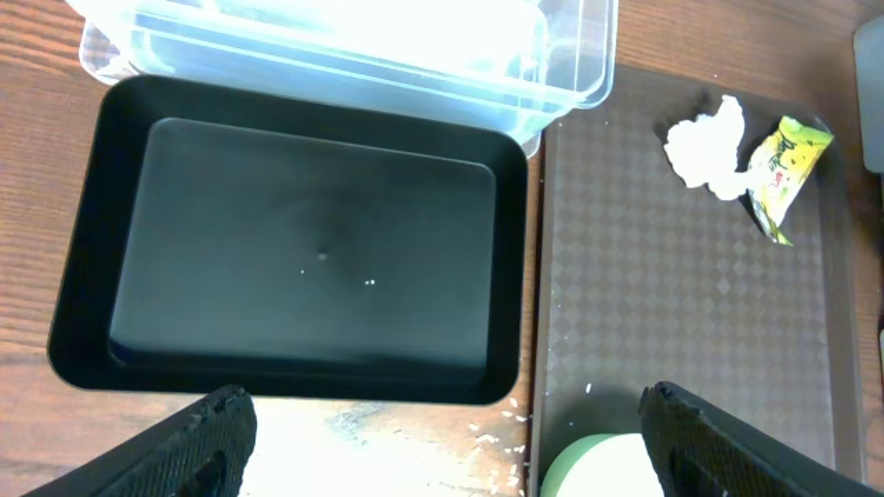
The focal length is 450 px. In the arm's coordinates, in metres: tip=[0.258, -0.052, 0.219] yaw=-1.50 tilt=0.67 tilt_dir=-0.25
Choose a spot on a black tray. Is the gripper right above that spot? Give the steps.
Black tray: at (299, 242)
Going straight down, the gripper lands at: (366, 352)
Error right in the image ≈ -0.049 m
Error up in the image ≈ 0.075 m
Image right, in the arm's axes = (cos(yaw), sin(yaw)) = (cos(-1.50), sin(-1.50)) = (0.071, -0.997)
Image up, in the arm's axes = (-sin(yaw), cos(yaw)) = (0.997, 0.071)
Move = error right × image right + error up × image up = -0.049 × (0.071, -0.997) + 0.075 × (0.997, 0.071) = (0.071, 0.054) m
New position = tip + move = (0.258, -0.052) + (0.071, 0.054) = (0.329, 0.002) m
Distance to move = √(0.071² + 0.054²) = 0.089 m
Lined up (within 0.02 m)? 0.089 ≥ 0.02, so no
